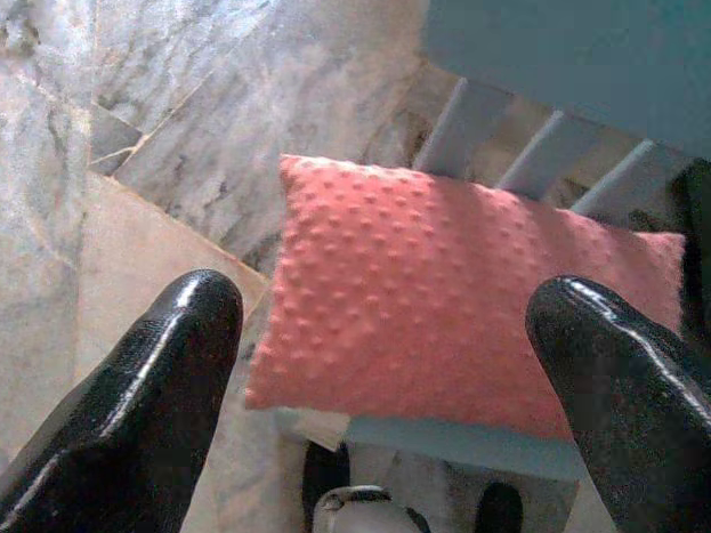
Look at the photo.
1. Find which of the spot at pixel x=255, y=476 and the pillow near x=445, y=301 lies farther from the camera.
The spot at pixel x=255, y=476
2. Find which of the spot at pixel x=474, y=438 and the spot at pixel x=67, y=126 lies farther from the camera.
The spot at pixel x=67, y=126
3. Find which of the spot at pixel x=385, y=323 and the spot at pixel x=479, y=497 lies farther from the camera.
The spot at pixel x=479, y=497
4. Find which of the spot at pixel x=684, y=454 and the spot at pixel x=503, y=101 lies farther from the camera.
The spot at pixel x=503, y=101
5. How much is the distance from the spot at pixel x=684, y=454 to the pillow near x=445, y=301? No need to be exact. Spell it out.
Three hundred twenty-five millimetres
